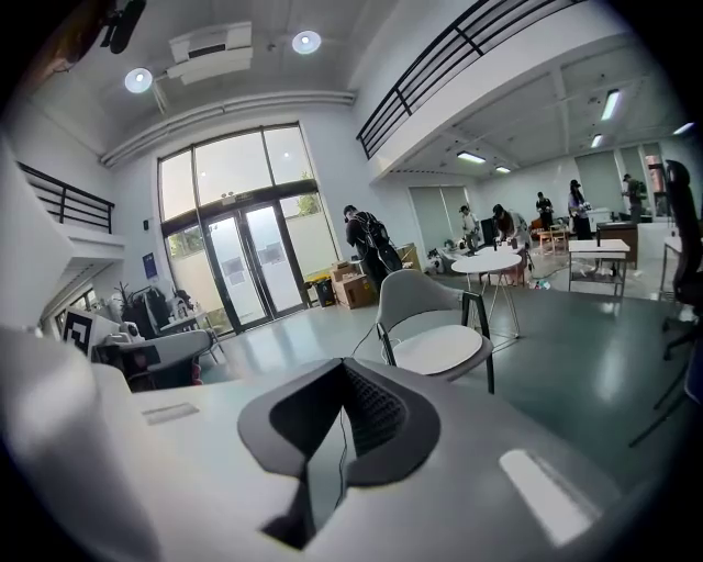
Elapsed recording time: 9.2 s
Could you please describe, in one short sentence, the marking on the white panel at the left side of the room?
It has a black-and-white square marker pattern on it.

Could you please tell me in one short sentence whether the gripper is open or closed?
The gripper is open, with a gap between its jaws.

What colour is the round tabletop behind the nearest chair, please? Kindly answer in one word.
White

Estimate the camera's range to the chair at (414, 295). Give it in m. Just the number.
0.89

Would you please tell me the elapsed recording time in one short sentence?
The elapsed recording time is 9.2 s.

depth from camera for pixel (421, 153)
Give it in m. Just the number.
2.81

